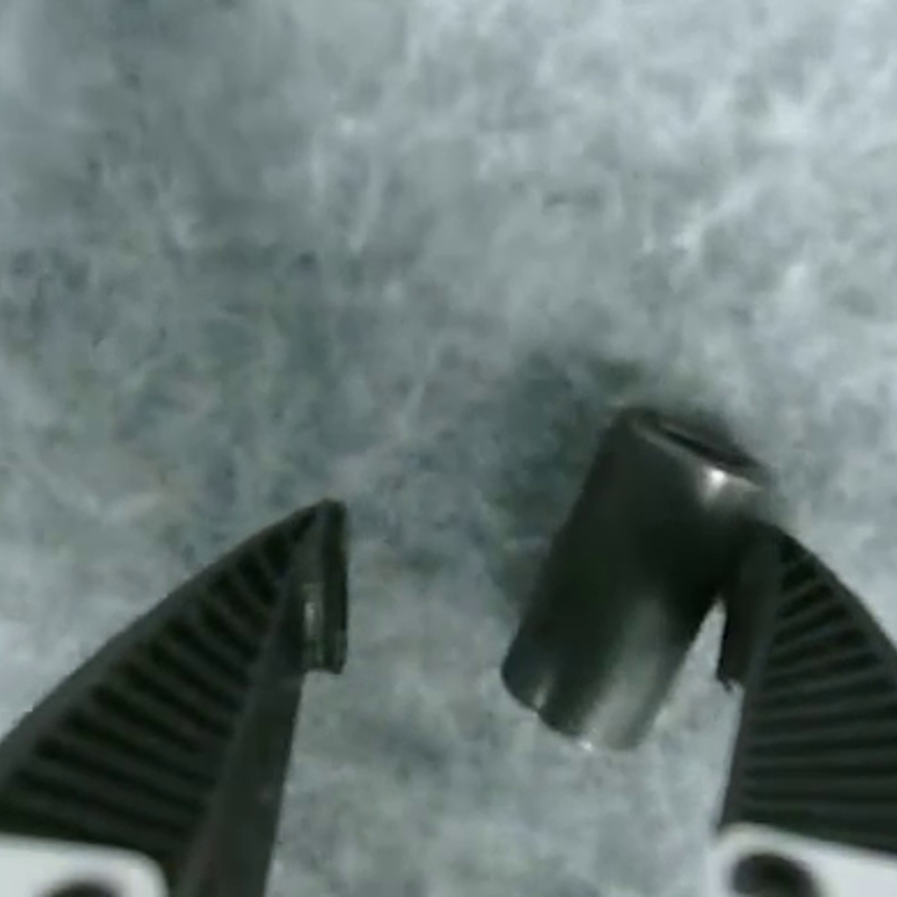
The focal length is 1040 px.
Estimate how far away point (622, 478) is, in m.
0.110
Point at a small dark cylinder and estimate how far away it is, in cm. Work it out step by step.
Pixel: (631, 573)
Opposite edges: (555, 729), (703, 432)
Size in the image = √((703 - 555)² + (729 - 432)²) = 332 px
True size ≈ 3.5 cm
Distance = focal length · true size / size in the image = 1040 · 3.5 / 332 = 11.0 cm
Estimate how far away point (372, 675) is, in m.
0.132
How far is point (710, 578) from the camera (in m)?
0.109
